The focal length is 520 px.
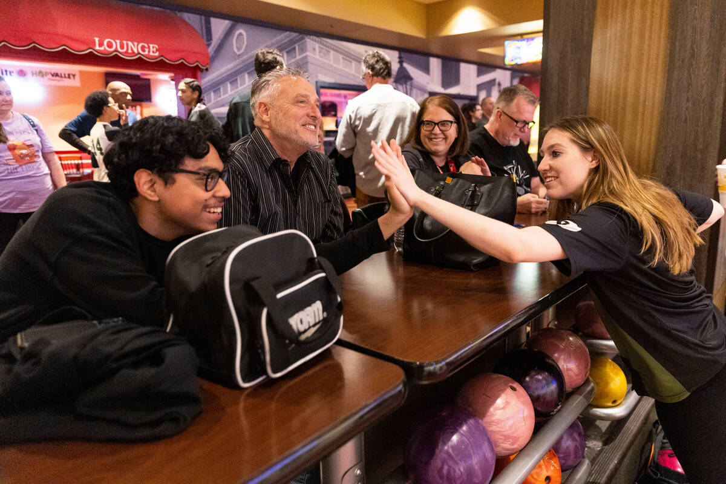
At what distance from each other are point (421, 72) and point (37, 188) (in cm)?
864

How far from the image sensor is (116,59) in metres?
6.09

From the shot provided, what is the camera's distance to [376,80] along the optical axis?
12.9ft

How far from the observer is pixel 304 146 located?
80.2 inches

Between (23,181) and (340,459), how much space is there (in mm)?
3453

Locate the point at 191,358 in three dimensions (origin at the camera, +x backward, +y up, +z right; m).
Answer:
(-0.88, -0.20, -0.29)

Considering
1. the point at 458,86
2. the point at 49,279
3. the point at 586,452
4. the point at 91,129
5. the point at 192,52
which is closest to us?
the point at 49,279

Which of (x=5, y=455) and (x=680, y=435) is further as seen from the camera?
(x=680, y=435)

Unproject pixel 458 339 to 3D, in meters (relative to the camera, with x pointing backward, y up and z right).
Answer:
(-1.17, -0.22, 0.22)

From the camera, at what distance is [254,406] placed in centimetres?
90

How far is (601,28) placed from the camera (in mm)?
2512

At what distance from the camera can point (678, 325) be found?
159 centimetres

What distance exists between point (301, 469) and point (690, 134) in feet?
7.93

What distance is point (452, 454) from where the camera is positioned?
1.37m

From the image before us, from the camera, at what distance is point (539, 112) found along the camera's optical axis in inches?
110

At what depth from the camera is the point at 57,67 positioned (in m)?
6.36

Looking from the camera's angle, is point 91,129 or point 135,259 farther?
point 91,129

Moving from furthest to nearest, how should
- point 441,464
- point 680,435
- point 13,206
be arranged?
point 13,206
point 680,435
point 441,464

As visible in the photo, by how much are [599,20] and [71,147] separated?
638cm

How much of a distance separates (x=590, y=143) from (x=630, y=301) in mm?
512

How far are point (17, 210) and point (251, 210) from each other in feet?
8.41

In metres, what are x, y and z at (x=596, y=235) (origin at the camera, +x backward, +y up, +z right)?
(-1.45, 0.02, 0.65)
